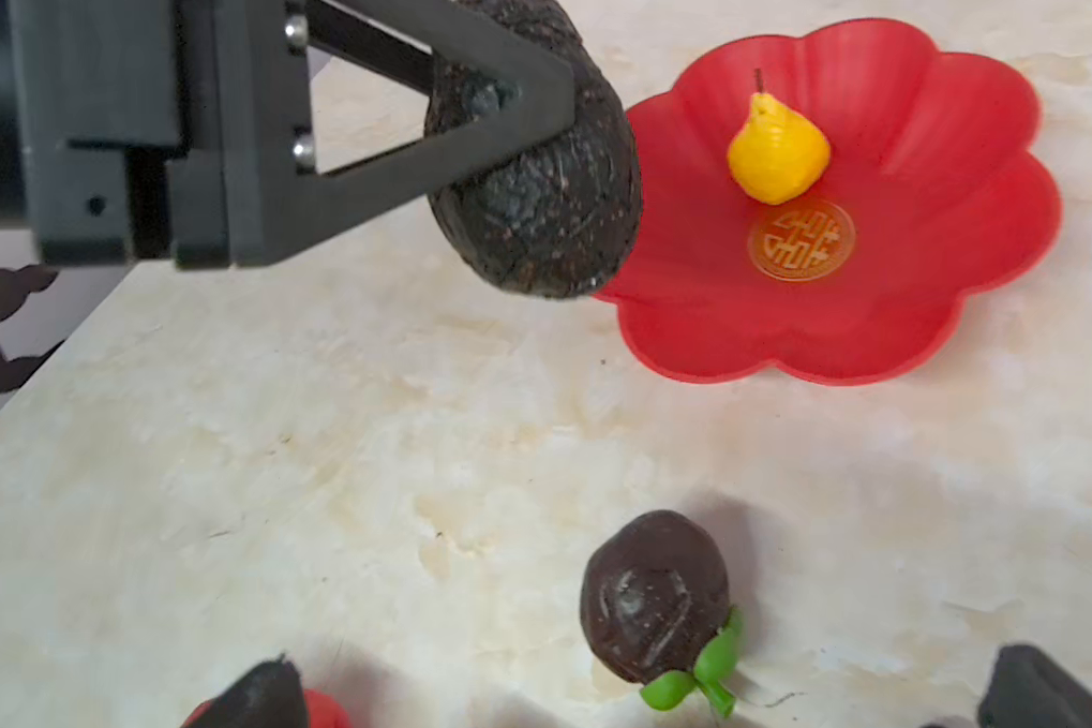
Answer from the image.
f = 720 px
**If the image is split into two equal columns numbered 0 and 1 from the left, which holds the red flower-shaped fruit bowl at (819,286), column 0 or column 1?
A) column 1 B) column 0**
A

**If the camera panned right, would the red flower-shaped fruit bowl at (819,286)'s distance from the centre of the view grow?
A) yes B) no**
B

